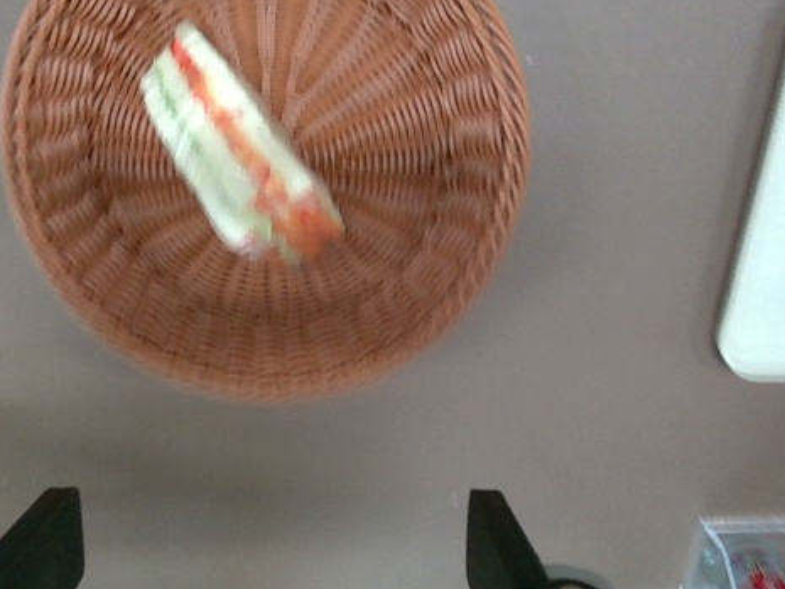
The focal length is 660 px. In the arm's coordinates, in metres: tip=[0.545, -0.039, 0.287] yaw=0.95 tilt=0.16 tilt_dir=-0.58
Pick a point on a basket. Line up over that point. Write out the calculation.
Basket: pixel (370, 39)
Going straight down, the gripper lands at: (304, 228)
Gap right in the picture: about 0.041 m
Gap up in the picture: about 0.117 m
Picture right, in the arm's axes = (cos(yaw), sin(yaw)) = (cos(0.95), sin(0.95)) = (0.582, 0.813)
Picture up, in the arm's axes = (-sin(yaw), cos(yaw)) = (-0.813, 0.582)
Move = gap right * picture right + gap up * picture up = 0.041 * (0.582, 0.813) + 0.117 * (-0.813, 0.582) = (-0.071, 0.101) m
New position = tip + move = (0.545, -0.039) + (-0.071, 0.101) = (0.474, 0.062) m
Distance to move = sqrt((-0.071)^2 + 0.101^2) = 0.123 m
Already lined up (within 0.02 m)? 0.123 >= 0.02, so no
